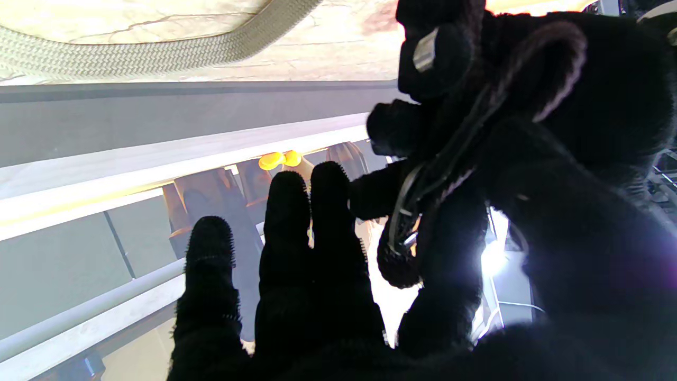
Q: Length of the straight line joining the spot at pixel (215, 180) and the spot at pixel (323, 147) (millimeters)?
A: The direct distance between the spot at pixel (215, 180) and the spot at pixel (323, 147) works out to 256 millimeters.
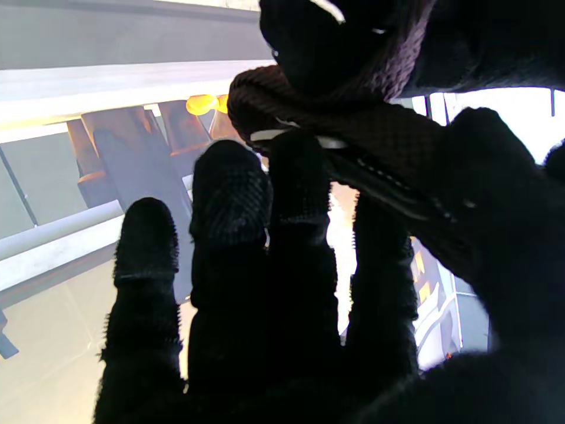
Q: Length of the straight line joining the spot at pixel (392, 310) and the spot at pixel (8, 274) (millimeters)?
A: The direct distance between the spot at pixel (392, 310) and the spot at pixel (8, 274) works out to 356 millimeters.
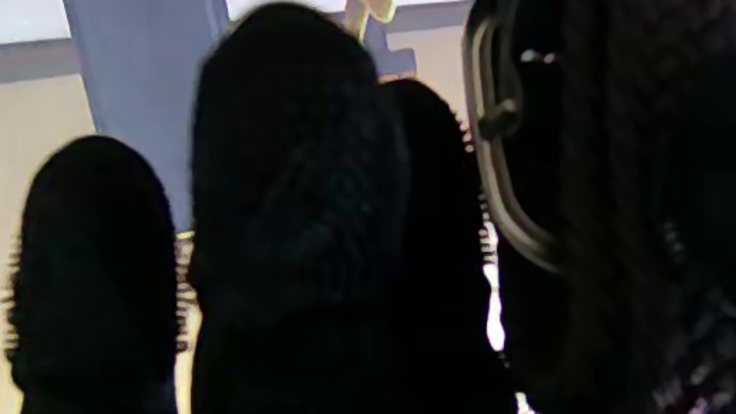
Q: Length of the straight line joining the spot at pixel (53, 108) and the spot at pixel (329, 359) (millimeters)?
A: The direct distance between the spot at pixel (53, 108) and the spot at pixel (329, 359) works out to 333 millimeters.
